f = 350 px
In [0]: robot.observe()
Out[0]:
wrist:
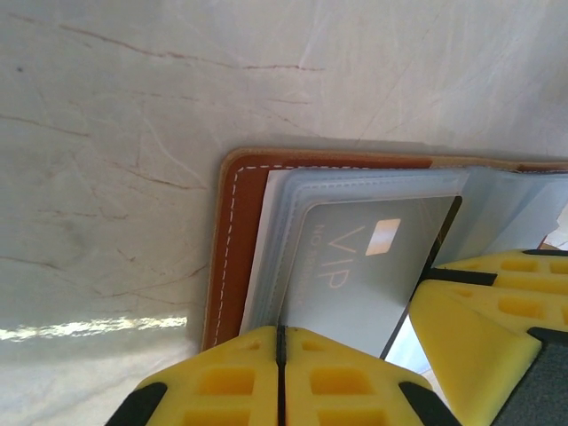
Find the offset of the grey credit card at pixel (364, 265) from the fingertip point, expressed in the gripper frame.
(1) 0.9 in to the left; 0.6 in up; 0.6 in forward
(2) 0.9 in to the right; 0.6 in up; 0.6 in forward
2
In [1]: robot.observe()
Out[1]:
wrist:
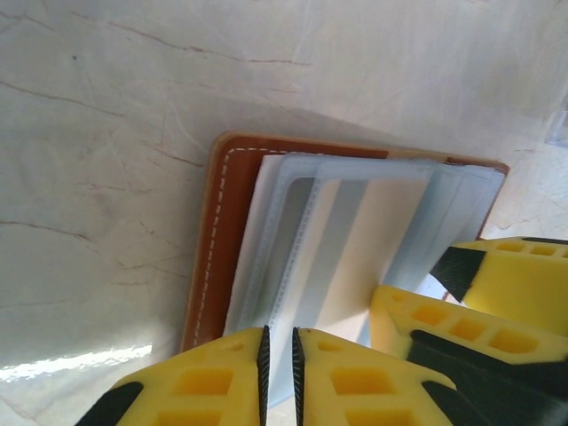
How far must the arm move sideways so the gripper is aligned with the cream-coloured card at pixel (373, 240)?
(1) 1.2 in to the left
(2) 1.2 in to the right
2
